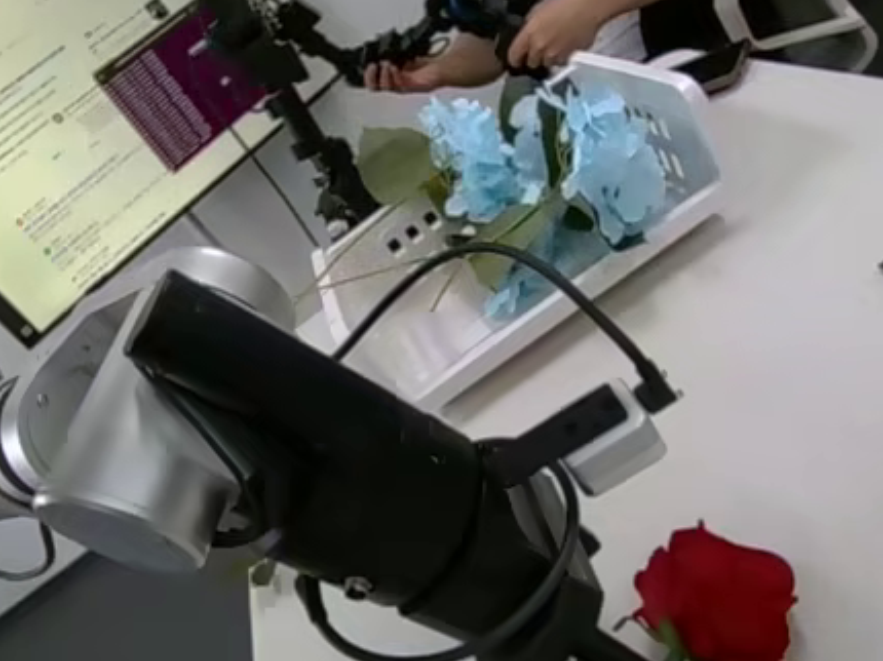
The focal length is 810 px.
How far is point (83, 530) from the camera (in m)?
0.286
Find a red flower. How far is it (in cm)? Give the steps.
Location: (721, 604)
Edges: (646, 570), (790, 630)
Apparent span = √((790 − 646)² + (630 − 570)²) = 156 px
True span ≈ 7.4 cm
Distance from the camera = focal length × true span / apparent span = 810 × 7.4 / 156 = 38.4 cm
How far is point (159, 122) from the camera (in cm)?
200.6
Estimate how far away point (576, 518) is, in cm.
35.8
